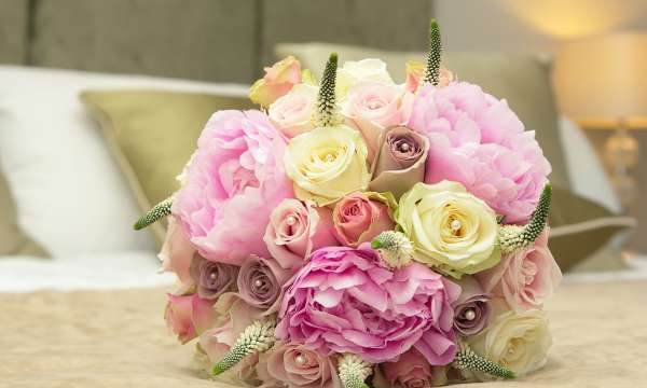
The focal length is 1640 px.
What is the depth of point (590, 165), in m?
2.37
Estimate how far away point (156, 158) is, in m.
1.88
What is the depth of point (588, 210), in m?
1.77
